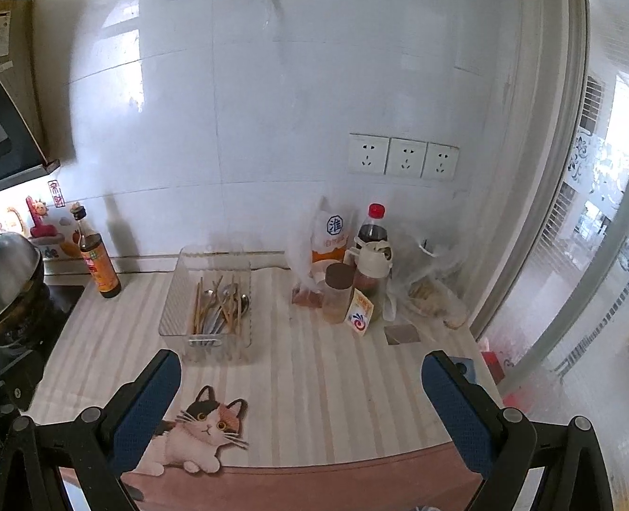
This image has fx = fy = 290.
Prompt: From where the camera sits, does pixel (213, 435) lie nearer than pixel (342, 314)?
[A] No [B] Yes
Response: [B] Yes

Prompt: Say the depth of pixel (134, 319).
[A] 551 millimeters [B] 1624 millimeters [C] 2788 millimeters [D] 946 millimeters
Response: [A] 551 millimeters

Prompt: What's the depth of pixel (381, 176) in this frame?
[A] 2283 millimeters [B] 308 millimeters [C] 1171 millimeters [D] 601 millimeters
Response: [D] 601 millimeters

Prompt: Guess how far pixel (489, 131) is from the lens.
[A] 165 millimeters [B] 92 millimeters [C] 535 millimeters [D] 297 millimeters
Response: [C] 535 millimeters

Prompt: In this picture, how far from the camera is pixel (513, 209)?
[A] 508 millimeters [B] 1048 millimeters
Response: [A] 508 millimeters

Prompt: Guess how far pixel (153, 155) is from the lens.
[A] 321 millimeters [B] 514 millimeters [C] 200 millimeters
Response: [B] 514 millimeters

